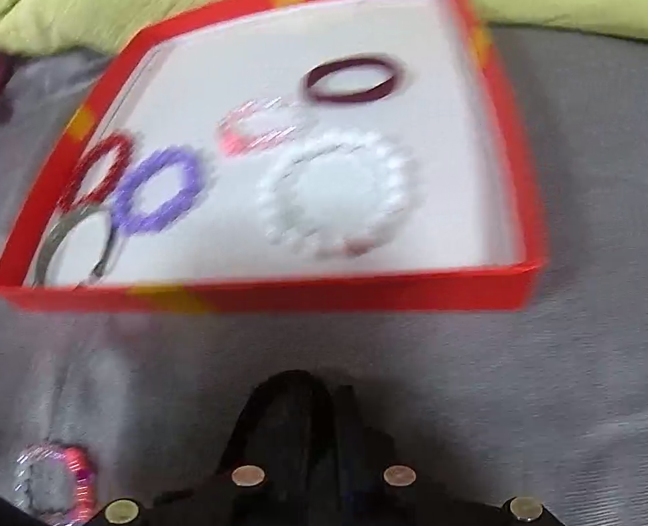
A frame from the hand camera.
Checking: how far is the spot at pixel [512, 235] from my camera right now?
141 mm

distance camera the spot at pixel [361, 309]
142 mm

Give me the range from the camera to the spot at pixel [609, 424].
104 mm

